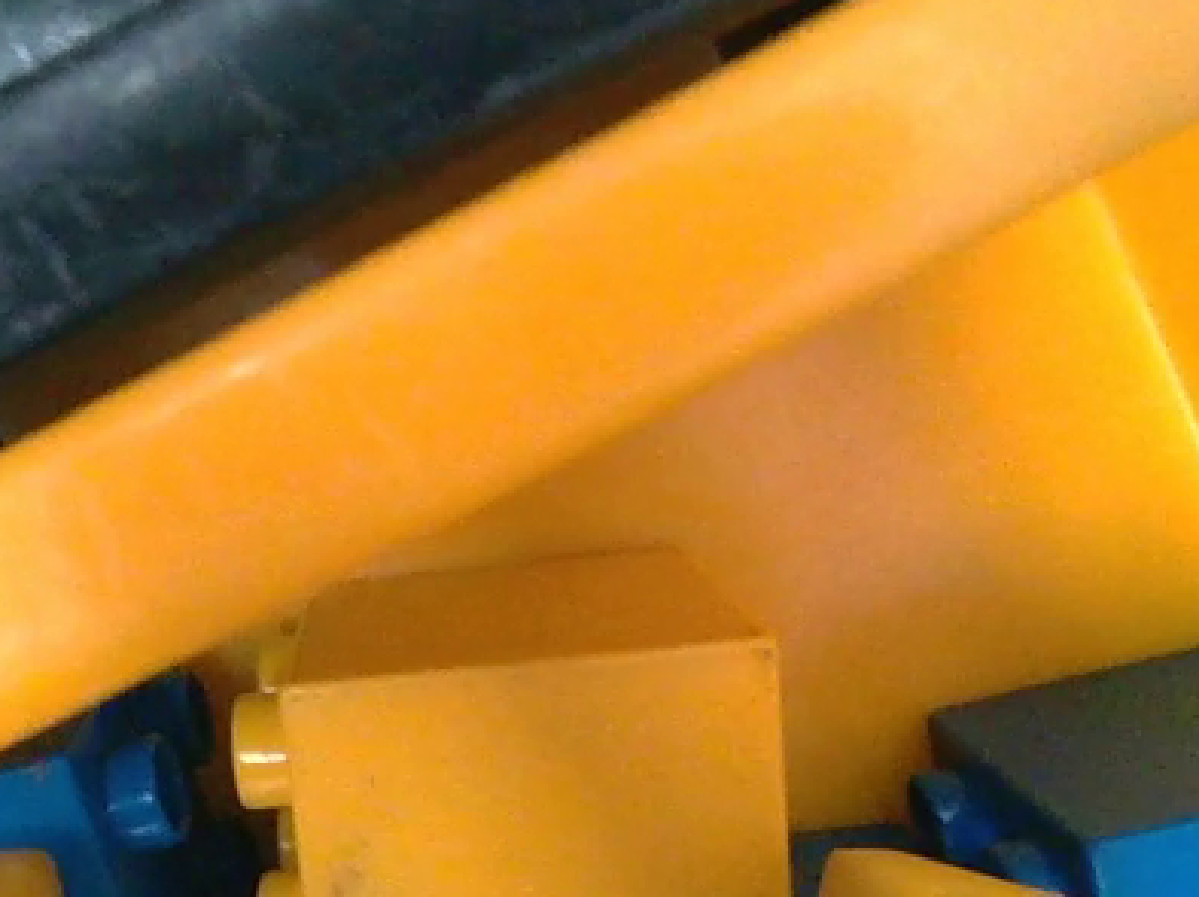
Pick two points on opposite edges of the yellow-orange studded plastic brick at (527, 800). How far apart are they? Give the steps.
True size ≈ 3.6 cm
Opposite edges: (291, 826), (781, 773)
Size in pixels = √((781 − 291)² + (826 − 773)²) = 493 px
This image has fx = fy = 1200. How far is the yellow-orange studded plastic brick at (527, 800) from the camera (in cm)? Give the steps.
Depth = focal length × true size / size in pixels = 1200 × 3.6 / 493 = 8.8 cm
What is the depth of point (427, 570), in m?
0.114
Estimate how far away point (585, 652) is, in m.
0.086
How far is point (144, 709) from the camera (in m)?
0.102
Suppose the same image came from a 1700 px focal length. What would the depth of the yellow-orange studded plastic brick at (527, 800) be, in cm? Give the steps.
Depth = focal length × true size / size in pixels = 1700 × 3.6 / 493 = 12.4 cm
